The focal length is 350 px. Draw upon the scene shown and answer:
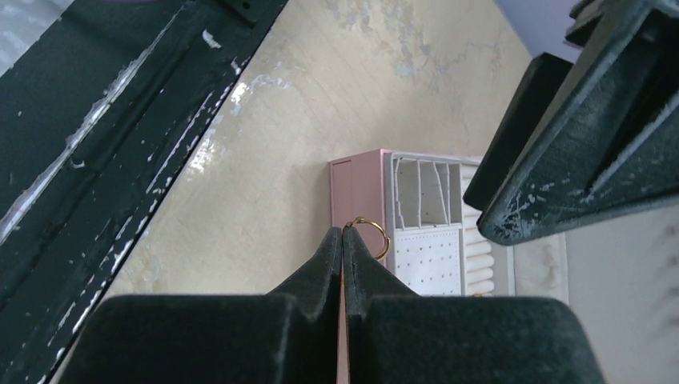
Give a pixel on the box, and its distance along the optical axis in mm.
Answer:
(360, 192), 301 mm

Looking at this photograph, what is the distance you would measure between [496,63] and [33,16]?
20.97 inches

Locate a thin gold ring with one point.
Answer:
(386, 240)

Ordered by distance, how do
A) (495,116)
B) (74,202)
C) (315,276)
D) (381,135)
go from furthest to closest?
1. (495,116)
2. (381,135)
3. (74,202)
4. (315,276)

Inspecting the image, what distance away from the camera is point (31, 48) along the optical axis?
0.213 metres

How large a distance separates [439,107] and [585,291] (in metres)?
0.260

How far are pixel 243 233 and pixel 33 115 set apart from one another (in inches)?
6.11

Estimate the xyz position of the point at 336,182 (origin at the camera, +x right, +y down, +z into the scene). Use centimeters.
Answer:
(-0.9, -1.5, 33.1)

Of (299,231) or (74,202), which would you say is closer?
(74,202)

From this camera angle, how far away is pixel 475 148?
48.3cm

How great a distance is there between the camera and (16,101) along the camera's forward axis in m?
0.207

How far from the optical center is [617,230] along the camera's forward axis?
1.046ft

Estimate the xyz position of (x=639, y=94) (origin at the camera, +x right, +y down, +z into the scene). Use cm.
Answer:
(8.6, -3.1, 10.1)

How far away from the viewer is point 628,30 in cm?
9.1

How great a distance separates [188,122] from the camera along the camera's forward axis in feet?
0.879

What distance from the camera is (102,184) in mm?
233

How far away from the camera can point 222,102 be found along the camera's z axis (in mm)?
285

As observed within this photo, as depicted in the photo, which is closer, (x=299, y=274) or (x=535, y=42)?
(x=299, y=274)

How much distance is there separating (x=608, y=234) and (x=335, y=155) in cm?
27.0
